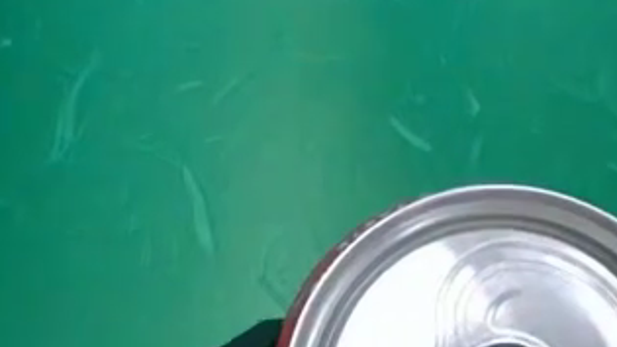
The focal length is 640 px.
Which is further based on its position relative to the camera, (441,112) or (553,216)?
(441,112)

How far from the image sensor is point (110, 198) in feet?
0.834

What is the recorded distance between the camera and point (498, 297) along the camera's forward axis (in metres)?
0.084

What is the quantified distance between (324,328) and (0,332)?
0.193 metres

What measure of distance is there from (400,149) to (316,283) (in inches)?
6.24

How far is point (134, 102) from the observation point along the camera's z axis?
269 mm

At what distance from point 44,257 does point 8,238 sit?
0.016 meters

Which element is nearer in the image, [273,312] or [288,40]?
[273,312]

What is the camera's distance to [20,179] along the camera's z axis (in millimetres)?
264

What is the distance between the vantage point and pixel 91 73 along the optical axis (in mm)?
278

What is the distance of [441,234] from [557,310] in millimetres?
19

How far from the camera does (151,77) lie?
10.74 inches

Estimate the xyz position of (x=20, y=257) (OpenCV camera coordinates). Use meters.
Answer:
(-0.103, 0.032, 0.251)

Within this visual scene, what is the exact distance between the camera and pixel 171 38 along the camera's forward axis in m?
0.278

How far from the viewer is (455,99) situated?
9.64 inches

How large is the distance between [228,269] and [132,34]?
0.110m

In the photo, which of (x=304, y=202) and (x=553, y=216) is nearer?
(x=553, y=216)

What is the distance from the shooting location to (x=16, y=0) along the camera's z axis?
295 millimetres

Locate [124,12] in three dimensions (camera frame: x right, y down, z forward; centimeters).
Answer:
(-7.4, -6.5, 28.7)

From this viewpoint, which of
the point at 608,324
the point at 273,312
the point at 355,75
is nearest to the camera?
the point at 608,324

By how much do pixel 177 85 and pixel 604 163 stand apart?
169mm

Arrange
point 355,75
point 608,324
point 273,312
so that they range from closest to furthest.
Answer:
point 608,324 → point 273,312 → point 355,75

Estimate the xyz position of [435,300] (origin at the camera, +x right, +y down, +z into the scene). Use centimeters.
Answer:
(1.8, 1.8, 8.5)
